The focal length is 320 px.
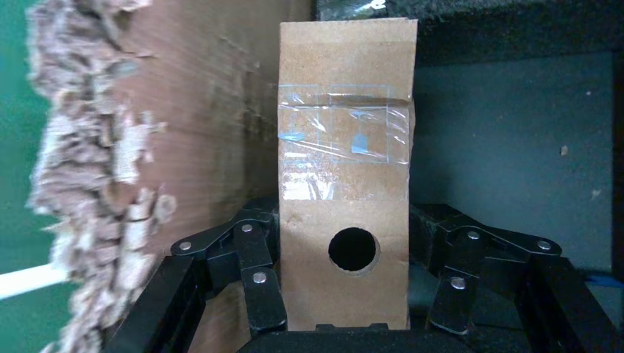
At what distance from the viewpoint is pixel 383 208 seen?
13.3cm

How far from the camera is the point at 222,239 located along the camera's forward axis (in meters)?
0.121

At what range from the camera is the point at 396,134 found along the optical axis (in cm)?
13.1

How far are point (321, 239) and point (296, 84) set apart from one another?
66 mm

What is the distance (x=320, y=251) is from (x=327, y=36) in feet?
0.293

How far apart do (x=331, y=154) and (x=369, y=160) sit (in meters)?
0.016

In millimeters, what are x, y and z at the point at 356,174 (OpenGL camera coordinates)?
(18, 2, -133)

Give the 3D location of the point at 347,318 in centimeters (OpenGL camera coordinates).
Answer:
(1.5, -5.8, -13.5)

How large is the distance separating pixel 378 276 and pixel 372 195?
34 millimetres

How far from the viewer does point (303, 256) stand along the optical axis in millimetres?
136

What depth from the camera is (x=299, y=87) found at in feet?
0.438

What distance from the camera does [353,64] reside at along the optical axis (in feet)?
0.429

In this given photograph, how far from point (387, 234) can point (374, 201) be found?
0.015 meters

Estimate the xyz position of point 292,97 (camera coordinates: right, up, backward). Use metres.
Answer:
(-0.008, 0.035, -0.134)

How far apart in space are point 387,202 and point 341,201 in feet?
0.062

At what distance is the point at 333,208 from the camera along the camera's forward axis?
0.441 ft

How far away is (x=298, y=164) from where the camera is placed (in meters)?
0.135

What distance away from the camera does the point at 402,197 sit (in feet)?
0.434
